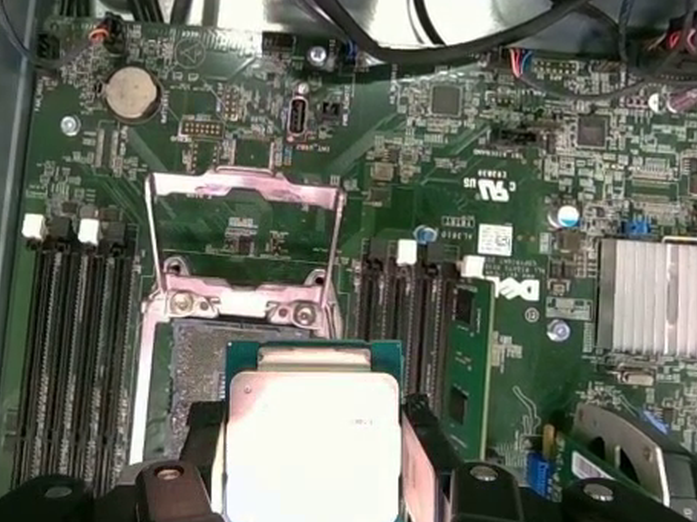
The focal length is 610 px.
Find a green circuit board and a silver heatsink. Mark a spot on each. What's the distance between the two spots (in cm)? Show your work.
Green circuit board: at (458, 159), depth: about 23.7 cm
Silver heatsink: at (667, 293), depth: about 22.0 cm
Difference in the image plane: about 8.7 cm
Depth difference = 23.7 - 22.0 = 1.7 cm
Total distance = sqrt(difference in the image plane^2 + depth difference^2) = sqrt(8.7^2 + 1.7^2) = 8.9 cm
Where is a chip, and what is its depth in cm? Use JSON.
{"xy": [445, 95], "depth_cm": 23.9}
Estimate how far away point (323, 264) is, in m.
0.233
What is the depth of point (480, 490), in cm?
10.0
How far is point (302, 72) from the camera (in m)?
0.240
